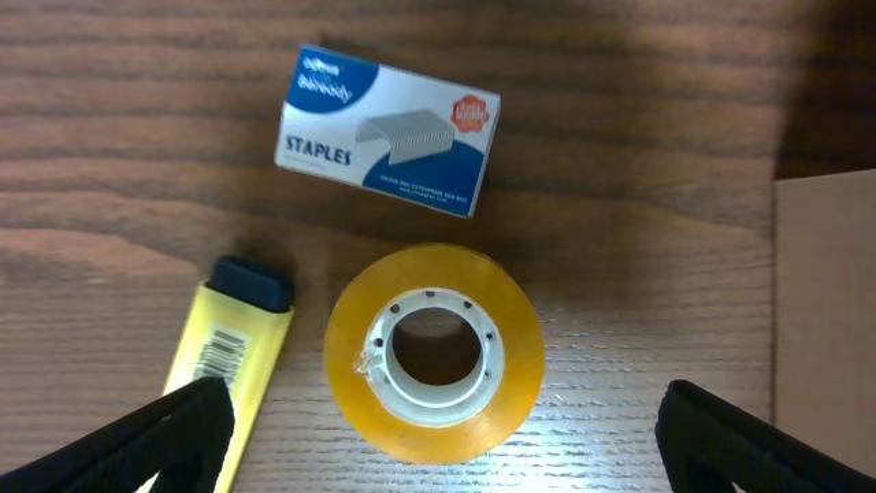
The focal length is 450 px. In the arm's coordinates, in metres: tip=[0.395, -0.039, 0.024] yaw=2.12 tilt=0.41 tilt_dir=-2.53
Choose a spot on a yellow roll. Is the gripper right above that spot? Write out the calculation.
Yellow roll: at (448, 422)
Spot straight below the gripper: (441, 357)
Error right in the picture ≈ 0.003 m
Error up in the picture ≈ -0.011 m
Picture right, in the arm's axes = (cos(yaw), sin(yaw)) = (cos(2.12), sin(2.12)) = (-0.522, 0.853)
Picture up, in the arm's axes = (-sin(yaw), cos(yaw)) = (-0.853, -0.522)
Move = error right * picture right + error up * picture up = 0.003 * (-0.522, 0.853) + (-0.011) * (-0.853, -0.522) = (0.008, 0.008) m
Goal = tip + move = (0.395, -0.039) + (0.008, 0.008) = (0.403, -0.031) m
Distance to move = sqrt(0.008^2 + 0.008^2) = 0.011 m
Lined up (within 0.02 m)? 0.011 < 0.02, so yes
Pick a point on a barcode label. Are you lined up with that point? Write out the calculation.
Barcode label: at (223, 351)
Spot straight below the gripper: (441, 357)
Error right in the picture ≈ -0.057 m
Error up in the picture ≈ 0.005 m
Picture right, in the arm's axes = (cos(yaw), sin(yaw)) = (cos(2.12), sin(2.12)) = (-0.522, 0.853)
Picture up, in the arm's axes = (-sin(yaw), cos(yaw)) = (-0.853, -0.522)
Move = error right * picture right + error up * picture up = -0.057 * (-0.522, 0.853) + 0.005 * (-0.853, -0.522) = (0.025, -0.051) m
Goal = tip + move = (0.395, -0.039) + (0.025, -0.051) = (0.420, -0.090) m
Distance to move = sqrt(0.025^2 + (-0.051)^2) = 0.057 m
Lined up (within 0.02 m)? 0.057 >= 0.02, so no
